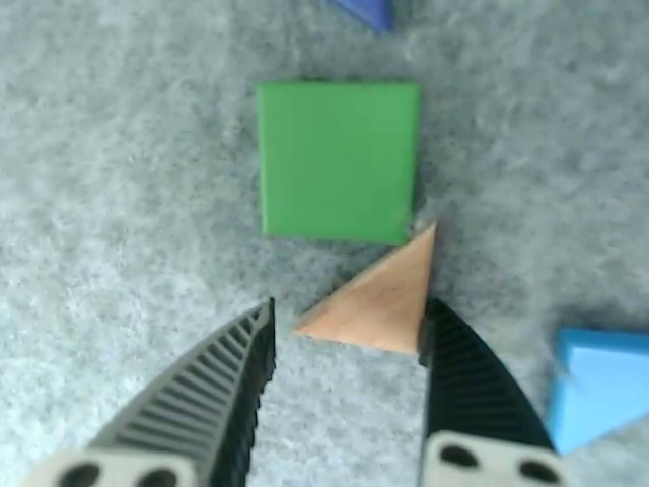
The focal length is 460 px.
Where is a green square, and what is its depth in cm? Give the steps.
Pixel: (337, 142)
Opposite edges: (337, 240), (338, 85)
Size in the image = √((338 − 337)² + (240 − 85)²) = 155 px
Physical size ≈ 3.4 cm
Depth = focal length × physical size ÷ size in the image = 460 × 3.4 ÷ 155 = 10.1 cm
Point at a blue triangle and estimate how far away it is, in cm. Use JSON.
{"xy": [602, 395], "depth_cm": 10.7}
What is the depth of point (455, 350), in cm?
9.7
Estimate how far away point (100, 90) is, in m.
0.12
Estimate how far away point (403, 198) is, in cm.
10.1
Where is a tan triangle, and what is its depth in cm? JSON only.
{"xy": [375, 311], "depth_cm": 11.2}
